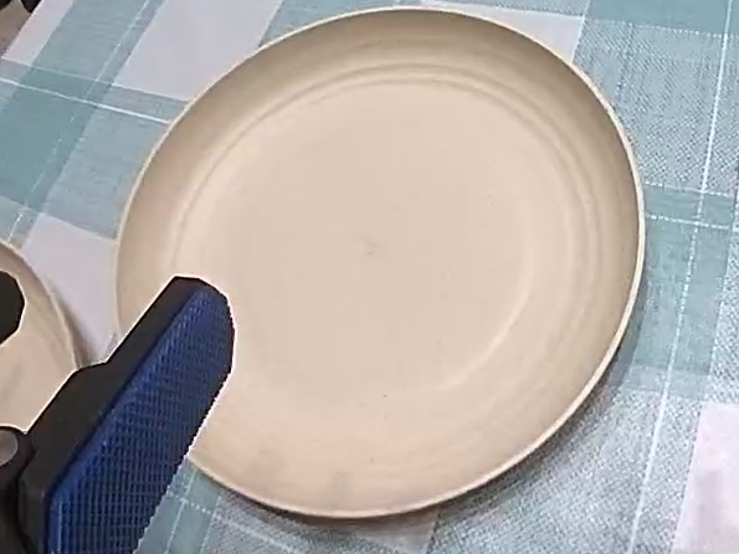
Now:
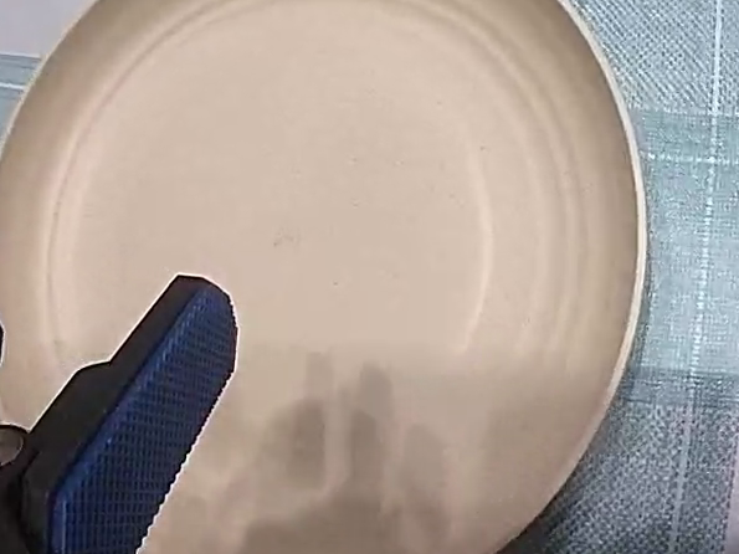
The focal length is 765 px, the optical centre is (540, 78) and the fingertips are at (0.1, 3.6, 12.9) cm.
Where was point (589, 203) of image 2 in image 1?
[606, 243]
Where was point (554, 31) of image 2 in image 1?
[594, 122]
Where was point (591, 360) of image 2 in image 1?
[595, 342]
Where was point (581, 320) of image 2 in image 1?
[589, 323]
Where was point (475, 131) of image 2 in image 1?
[528, 187]
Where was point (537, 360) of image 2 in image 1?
[552, 349]
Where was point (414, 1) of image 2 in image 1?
[491, 93]
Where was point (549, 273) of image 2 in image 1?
[571, 289]
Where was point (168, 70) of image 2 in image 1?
[295, 121]
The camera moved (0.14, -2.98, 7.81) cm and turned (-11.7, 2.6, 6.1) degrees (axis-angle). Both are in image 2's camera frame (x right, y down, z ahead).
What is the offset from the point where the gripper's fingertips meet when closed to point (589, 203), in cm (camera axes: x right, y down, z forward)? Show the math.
In image 1: (606, 243)
Lens distortion: small
With the camera's turn undone = (606, 243) rotated by (11.7, -2.6, -6.1) degrees = (579, 78)
Parallax in y = 78 - 203 = -125 px
Pixels from centre = 78 - 78 = 0 px
Depth = (focal length · move down - pixels from centre · move ahead) / parallax = (765 · (-2.98) - 0 · 7.81) / (-125) = (-2279.7 - 0) / (-125) = -2279.7 / (-125) = 18.2 cm
Right of the camera = (x - centre x) · depth / focal length = (589 - 540) · 18.2 / 765 = 1.2 cm
Down from the camera = (y - centre y) · depth / focal length = (203 - 78) · 18.2 / 765 = 3.0 cm
From the fingertips = (right, down, depth) - fingertips = (1.2, 3.0, 18.2) - (0.1, 3.6, 12.9) = (1.1, -0.6, 5.3) cm
Between the fingers? no
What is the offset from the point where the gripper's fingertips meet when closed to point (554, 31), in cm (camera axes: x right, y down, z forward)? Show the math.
In image 1: (594, 122)
Lens distortion: small
With the camera's turn undone = (594, 122) rotated by (11.7, -2.6, -6.1) degrees = (556, -39)
Parallax in y = -39 - 31 = -70 px
Pixels from centre = -39 - 78 = -117 px
Depth = (focal length · move down - pixels from centre · move ahead) / parallax = (765 · (-2.98) - (-117) · 7.81) / (-70) = (-2279.7 - (-913.77)) / (-70) = -1365.93 / (-70) = 19.5 cm
Right of the camera = (x - centre x) · depth / focal length = (554 - 540) · 19.5 / 765 = 0.4 cm
Down from the camera = (y - centre y) · depth / focal length = (31 - 78) · 19.5 / 765 = -1.2 cm
From the fingertips = (right, down, depth) - fingertips = (0.4, -1.2, 19.5) - (0.1, 3.6, 12.9) = (0.3, -4.8, 6.6) cm
Between the fingers? no
